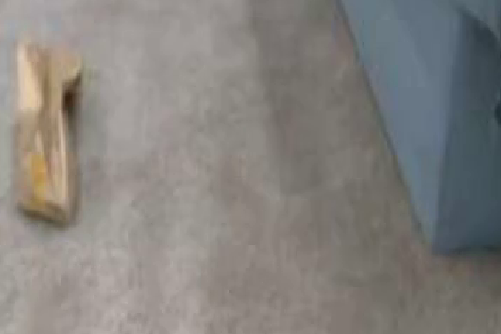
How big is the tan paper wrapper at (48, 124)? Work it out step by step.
Actual span: about 17.5 cm
Edges: (46, 220), (50, 46)
Span in the image = sqrt((50 - 46)^2 + (220 - 46)^2) = 174 px
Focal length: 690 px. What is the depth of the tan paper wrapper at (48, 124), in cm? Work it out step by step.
Depth = focal length * actual span / span in the image = 690 * 17.5 / 174 = 69.4 cm
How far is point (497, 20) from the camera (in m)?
0.424
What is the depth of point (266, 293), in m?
0.583
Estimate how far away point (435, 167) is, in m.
0.547
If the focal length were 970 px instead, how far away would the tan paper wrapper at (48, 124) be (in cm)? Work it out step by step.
Depth = focal length * actual span / span in the image = 970 * 17.5 / 174 = 97.6 cm
